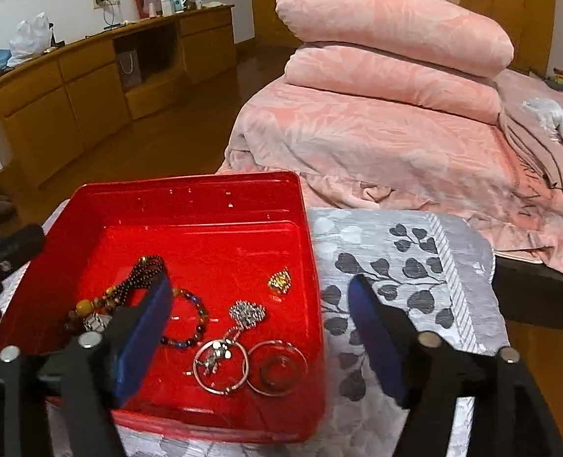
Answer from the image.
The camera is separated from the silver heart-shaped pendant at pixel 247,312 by 245 millimeters.
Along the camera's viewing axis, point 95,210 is 302 millimeters out.
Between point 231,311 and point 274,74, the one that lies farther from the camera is point 274,74.
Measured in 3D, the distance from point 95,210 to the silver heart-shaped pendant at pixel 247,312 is 214 millimeters.
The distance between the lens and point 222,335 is 236 millimeters.
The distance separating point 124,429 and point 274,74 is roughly 2599 millimeters.
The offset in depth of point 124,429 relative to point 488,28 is -323 millimeters.
